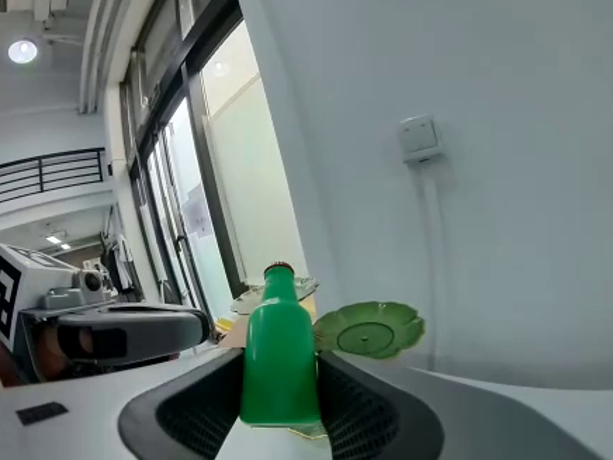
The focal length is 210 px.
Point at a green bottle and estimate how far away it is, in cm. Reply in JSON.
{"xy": [279, 356], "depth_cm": 9.3}
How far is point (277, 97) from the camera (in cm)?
56.1
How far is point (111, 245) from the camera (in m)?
3.191
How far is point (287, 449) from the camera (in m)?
0.311
